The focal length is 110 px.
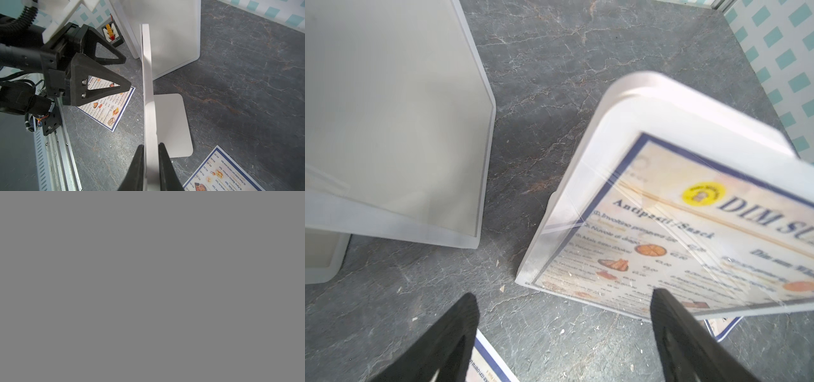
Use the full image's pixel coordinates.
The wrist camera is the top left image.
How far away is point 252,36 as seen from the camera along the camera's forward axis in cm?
32.1

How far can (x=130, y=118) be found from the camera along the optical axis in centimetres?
32.6

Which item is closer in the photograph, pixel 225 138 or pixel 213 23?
pixel 225 138

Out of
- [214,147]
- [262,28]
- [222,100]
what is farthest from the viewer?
[262,28]

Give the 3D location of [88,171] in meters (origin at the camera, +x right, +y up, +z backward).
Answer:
(-0.172, -0.206, -0.300)

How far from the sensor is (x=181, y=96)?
309 millimetres

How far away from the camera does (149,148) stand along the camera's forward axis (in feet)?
0.247

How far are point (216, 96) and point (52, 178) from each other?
0.527 meters

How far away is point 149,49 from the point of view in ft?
0.353

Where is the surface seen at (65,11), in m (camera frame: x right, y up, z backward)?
(-0.092, 0.081, -0.115)

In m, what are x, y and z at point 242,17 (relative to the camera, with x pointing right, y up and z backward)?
(0.307, 0.231, -0.352)

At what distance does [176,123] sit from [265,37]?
0.348 meters

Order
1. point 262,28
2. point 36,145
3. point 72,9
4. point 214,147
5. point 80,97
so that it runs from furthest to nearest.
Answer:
point 36,145 → point 262,28 → point 214,147 → point 80,97 → point 72,9

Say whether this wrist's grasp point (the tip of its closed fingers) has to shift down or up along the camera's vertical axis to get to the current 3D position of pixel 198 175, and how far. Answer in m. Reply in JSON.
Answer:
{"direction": "down", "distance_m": 0.120}

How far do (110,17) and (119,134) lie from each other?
0.595 meters

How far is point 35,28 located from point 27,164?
463mm

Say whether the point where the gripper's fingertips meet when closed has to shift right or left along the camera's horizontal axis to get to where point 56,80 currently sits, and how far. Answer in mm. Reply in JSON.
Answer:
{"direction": "left", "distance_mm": 111}

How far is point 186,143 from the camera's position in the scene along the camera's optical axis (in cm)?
26.1

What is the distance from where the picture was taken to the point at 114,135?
0.319 meters

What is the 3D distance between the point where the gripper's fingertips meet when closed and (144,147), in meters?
0.007

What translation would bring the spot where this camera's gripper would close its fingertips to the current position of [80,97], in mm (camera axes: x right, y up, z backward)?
(-90, 45, -43)

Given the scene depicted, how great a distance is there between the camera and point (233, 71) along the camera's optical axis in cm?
29.8

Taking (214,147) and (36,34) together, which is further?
(214,147)

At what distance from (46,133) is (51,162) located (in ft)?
0.319

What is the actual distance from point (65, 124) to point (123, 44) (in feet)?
1.178

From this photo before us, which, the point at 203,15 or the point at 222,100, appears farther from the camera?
the point at 203,15

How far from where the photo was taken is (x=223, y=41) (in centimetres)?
33.9
